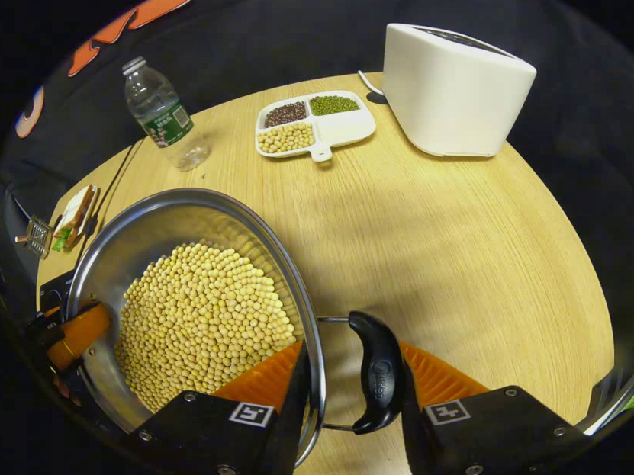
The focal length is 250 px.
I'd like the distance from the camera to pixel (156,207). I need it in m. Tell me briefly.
Looks like 0.186 meters.
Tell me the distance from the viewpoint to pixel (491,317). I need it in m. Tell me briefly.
Maybe 0.170 meters.
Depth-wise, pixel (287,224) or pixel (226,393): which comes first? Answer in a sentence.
Pixel (226,393) is nearer the lens.
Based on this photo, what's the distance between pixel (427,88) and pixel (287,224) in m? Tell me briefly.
Around 0.212 meters.
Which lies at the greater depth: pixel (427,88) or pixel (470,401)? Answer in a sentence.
The more distant is pixel (427,88).
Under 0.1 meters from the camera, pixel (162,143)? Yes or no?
No
